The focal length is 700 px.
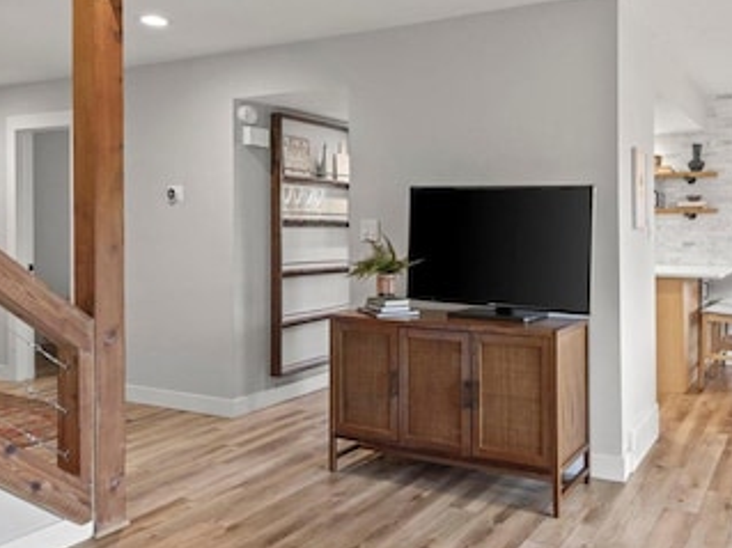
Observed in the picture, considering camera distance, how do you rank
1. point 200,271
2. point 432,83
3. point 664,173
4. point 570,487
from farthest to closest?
point 664,173 → point 200,271 → point 432,83 → point 570,487

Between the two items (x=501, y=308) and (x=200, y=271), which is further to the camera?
(x=200, y=271)

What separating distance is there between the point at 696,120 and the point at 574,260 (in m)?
3.29

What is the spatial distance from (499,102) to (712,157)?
11.4ft

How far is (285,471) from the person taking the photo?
3.86 m

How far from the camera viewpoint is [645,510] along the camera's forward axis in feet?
9.88

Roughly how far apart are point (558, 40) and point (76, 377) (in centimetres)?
274

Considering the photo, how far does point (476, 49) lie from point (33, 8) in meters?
2.36

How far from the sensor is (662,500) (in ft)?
10.2

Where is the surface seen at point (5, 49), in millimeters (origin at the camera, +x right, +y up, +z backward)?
(-2284, 1464, -5070)

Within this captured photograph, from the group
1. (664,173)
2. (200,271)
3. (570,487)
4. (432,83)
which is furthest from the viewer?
(664,173)

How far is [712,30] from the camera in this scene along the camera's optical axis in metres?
4.03

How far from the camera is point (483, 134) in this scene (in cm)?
380

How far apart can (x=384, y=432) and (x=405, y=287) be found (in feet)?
2.63

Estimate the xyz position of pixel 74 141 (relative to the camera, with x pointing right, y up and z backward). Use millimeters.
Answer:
(-1189, 558, -3216)

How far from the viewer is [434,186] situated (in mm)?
3898

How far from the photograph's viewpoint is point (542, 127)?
3.59 metres

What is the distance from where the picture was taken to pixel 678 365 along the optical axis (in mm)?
5076

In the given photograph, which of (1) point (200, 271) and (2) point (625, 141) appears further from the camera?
(1) point (200, 271)

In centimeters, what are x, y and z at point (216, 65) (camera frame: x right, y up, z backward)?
(-98, 144, -510)

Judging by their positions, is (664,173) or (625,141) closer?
(625,141)

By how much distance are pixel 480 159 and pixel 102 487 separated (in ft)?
7.87

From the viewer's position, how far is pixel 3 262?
2859mm
